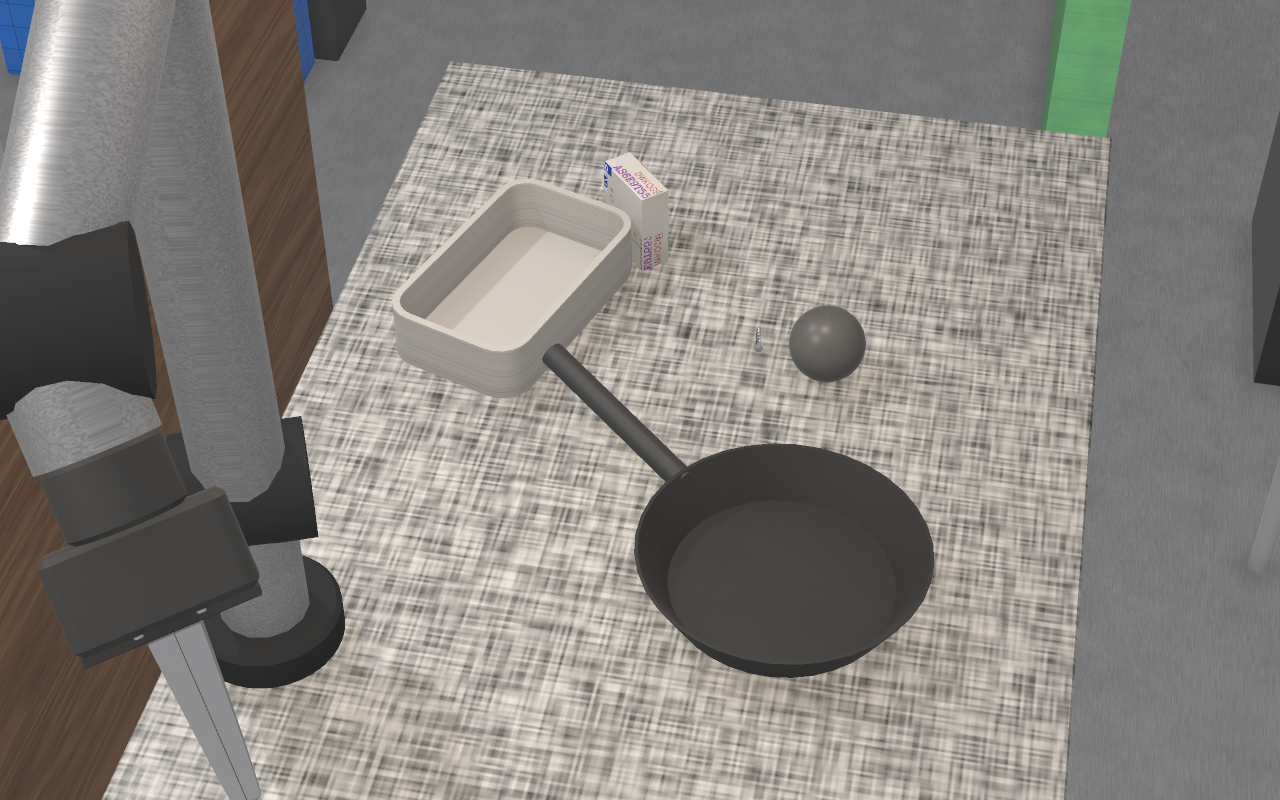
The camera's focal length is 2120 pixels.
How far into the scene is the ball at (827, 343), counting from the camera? about 6.1 feet
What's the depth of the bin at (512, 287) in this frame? about 6.5 feet
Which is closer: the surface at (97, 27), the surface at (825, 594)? the surface at (97, 27)
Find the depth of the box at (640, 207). about 6.4 feet
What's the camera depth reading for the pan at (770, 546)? about 5.7 feet
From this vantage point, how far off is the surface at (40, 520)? about 6.0 feet
